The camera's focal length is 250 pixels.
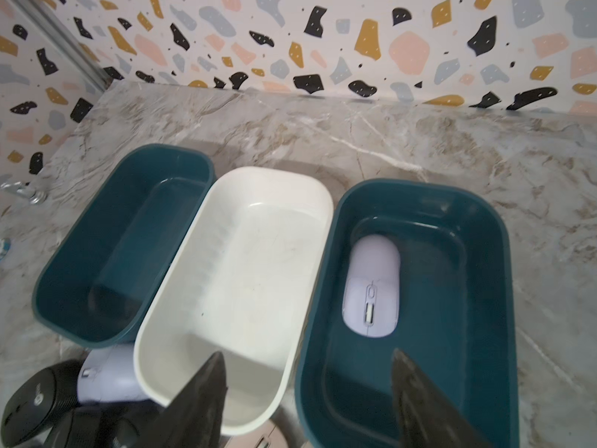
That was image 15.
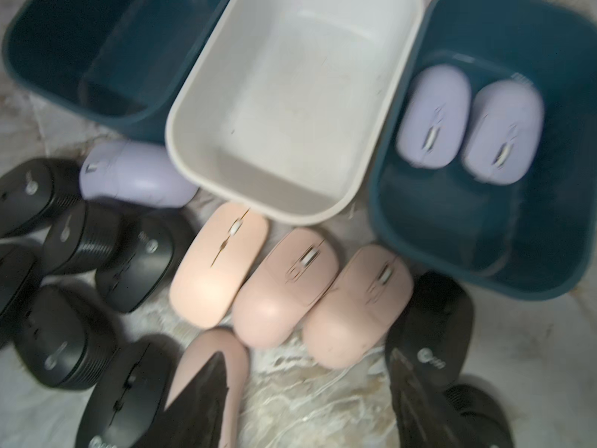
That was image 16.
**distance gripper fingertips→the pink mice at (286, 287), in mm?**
Approx. 113mm.

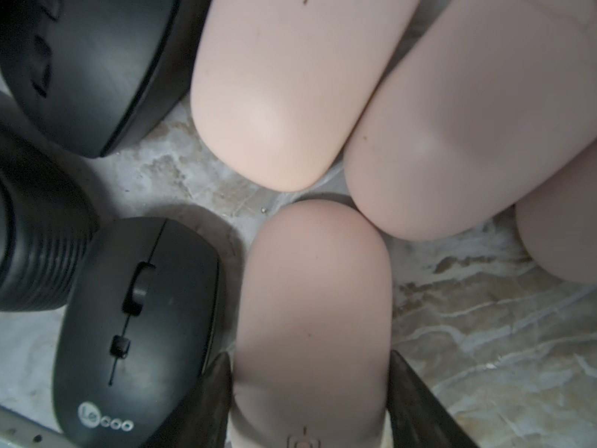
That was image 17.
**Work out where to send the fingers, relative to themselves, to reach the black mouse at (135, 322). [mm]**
Left: 62mm, then up: 19mm, then forward: 2mm.

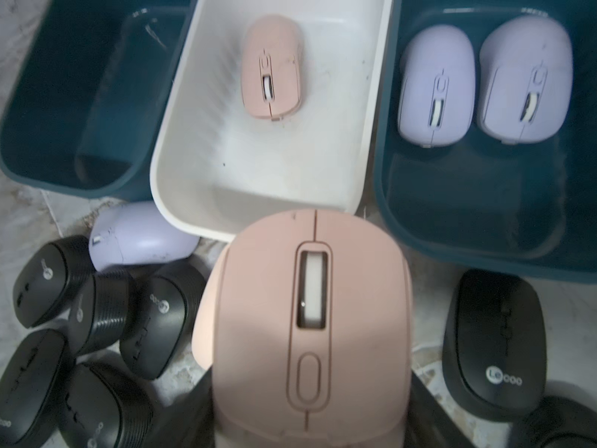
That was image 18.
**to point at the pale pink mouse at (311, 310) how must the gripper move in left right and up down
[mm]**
Right: 0mm, then up: 38mm.

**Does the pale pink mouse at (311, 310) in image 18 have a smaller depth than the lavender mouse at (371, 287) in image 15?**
Yes.

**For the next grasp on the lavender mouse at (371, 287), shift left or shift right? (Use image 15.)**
Right.

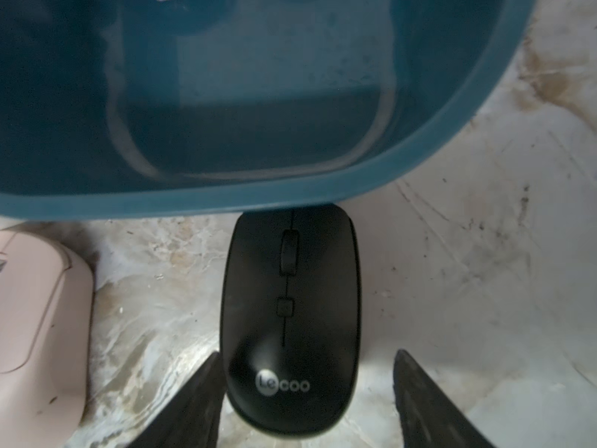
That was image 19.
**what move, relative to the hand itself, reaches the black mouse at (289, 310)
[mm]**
Left: 8mm, then up: 18mm, then forward: 9mm.

